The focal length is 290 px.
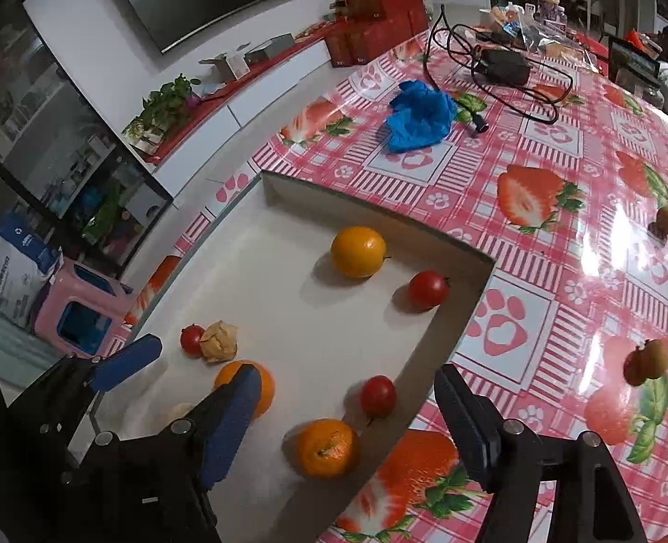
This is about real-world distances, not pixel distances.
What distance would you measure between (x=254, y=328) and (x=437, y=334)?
129mm

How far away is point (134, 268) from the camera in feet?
3.966

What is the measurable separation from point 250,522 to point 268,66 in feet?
6.341

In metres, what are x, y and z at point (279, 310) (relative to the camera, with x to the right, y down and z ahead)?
(-0.040, 0.028, 0.208)

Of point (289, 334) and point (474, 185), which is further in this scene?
point (474, 185)

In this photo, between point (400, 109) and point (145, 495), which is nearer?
point (145, 495)

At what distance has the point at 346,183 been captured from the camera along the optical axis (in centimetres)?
26.1

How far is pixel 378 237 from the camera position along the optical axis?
0.184 meters

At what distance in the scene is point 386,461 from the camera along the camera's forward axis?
13.6cm

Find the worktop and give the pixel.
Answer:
[622, 233]

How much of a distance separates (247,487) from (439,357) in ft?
0.499

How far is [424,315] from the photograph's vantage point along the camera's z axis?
17.5cm

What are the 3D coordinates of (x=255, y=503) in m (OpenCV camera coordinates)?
(-0.054, 0.149, 0.140)

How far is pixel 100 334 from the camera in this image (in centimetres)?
86.7

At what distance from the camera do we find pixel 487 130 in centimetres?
25.0

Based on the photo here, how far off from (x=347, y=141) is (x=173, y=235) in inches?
48.38

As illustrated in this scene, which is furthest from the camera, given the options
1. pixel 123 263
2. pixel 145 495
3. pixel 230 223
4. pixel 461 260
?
pixel 123 263

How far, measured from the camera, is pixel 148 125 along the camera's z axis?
1.180 metres
